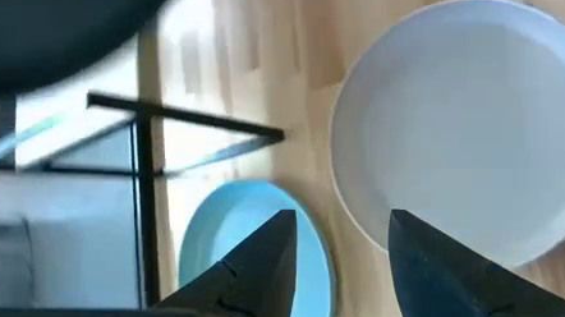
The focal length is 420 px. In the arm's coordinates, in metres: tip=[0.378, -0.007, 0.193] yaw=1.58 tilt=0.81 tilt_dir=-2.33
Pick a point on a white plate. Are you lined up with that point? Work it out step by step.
White plate: at (474, 119)
Where the gripper would land if lowered straight down: (513, 229)
Gap right in the image ≈ -0.018 m
Gap up in the image ≈ 0.075 m
Image right, in the arm's axes = (cos(yaw), sin(yaw)) = (cos(1.58), sin(1.58)) = (-0.009, 1.000)
Image up, in the arm's axes = (-sin(yaw), cos(yaw)) = (-1.000, -0.009)
Move = gap right · image right + gap up · image up = -0.018 · (-0.009, 1.000) + 0.075 · (-1.000, -0.009) = (-0.075, -0.019) m
Target = tip + move = (0.378, -0.007) + (-0.075, -0.019) = (0.303, -0.026) m
Length of the move = √((-0.075)² + (-0.019)²) = 0.077 m
Lined up (within 0.02 m)? 0.077 ≥ 0.02, so no
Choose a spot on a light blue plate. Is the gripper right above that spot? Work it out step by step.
Light blue plate: at (244, 203)
Where the gripper would land if lowered straight down: (513, 229)
Gap right in the image ≈ -0.236 m
Gap up in the image ≈ 0.025 m
Image right, in the arm's axes = (cos(yaw), sin(yaw)) = (cos(1.58), sin(1.58)) = (-0.009, 1.000)
Image up, in the arm's axes = (-sin(yaw), cos(yaw)) = (-1.000, -0.009)
Move = gap right · image right + gap up · image up = -0.236 · (-0.009, 1.000) + 0.025 · (-1.000, -0.009) = (-0.023, -0.236) m
Target = tip + move = (0.378, -0.007) + (-0.023, -0.236) = (0.355, -0.243) m
Length of the move = √((-0.023)² + (-0.236)²) = 0.237 m
Lined up (within 0.02 m)? 0.237 ≥ 0.02, so no
